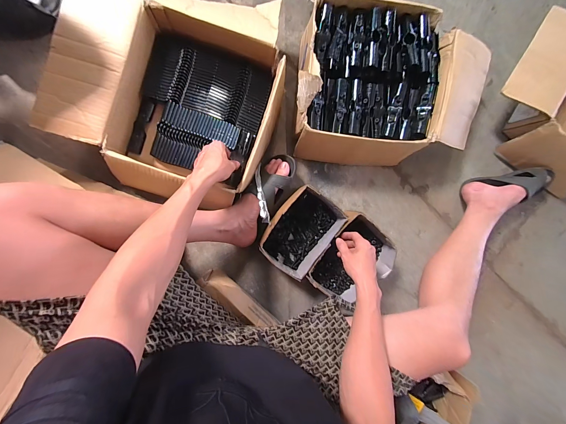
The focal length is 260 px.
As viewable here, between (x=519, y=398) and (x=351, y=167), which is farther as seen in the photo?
(x=519, y=398)

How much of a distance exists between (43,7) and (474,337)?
1.45 meters

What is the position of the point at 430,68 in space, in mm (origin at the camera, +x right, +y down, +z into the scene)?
(349, -340, 619)

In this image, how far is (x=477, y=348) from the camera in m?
0.84

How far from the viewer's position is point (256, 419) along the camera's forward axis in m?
0.32

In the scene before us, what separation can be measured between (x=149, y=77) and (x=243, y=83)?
211mm

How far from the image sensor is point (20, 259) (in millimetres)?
306

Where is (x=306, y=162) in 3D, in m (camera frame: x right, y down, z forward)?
(0.064, -0.134, 0.707)

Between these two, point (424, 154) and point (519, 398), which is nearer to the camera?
point (424, 154)

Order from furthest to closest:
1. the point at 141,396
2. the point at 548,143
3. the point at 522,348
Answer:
1. the point at 522,348
2. the point at 548,143
3. the point at 141,396

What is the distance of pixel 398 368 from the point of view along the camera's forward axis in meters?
0.49

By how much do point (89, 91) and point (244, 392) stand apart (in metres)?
0.59

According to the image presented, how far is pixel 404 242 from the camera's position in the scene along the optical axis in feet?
2.46

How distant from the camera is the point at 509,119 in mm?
750

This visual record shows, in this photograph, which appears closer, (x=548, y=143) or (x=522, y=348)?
(x=548, y=143)

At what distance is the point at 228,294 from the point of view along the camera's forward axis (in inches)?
22.62

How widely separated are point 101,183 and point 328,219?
554 mm

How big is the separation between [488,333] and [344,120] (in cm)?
81.3

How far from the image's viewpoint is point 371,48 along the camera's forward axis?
596 mm

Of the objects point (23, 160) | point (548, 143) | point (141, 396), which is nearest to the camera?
point (141, 396)

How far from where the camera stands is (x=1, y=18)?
1.848 ft

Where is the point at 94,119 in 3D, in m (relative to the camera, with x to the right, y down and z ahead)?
(-0.363, -0.179, 0.504)

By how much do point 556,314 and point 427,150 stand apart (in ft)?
2.18
